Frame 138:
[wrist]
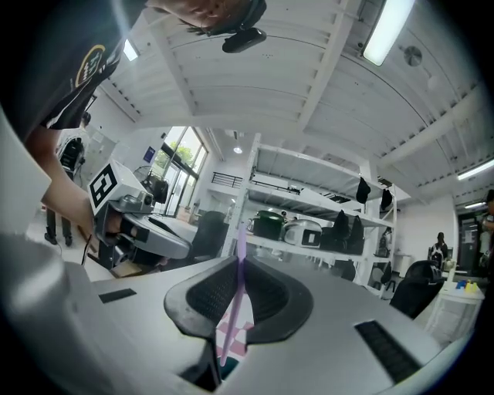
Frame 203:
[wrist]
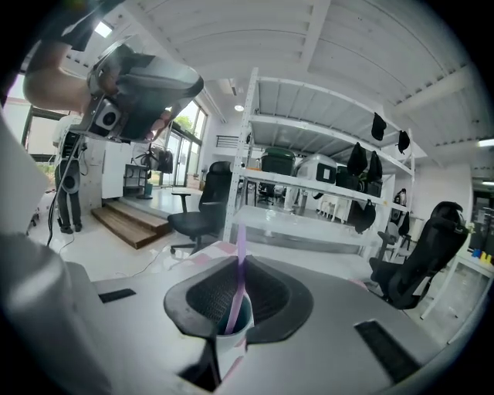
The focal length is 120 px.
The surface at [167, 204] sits 2.2 m from the camera.
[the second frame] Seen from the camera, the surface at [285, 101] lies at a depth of 1.0 m.
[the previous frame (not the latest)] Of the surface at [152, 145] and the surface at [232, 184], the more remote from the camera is the surface at [232, 184].
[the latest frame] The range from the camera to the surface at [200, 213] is 1.4 m.
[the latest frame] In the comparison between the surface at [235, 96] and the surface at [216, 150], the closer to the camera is the surface at [235, 96].
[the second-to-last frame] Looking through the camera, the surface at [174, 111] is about 1.7 m away.
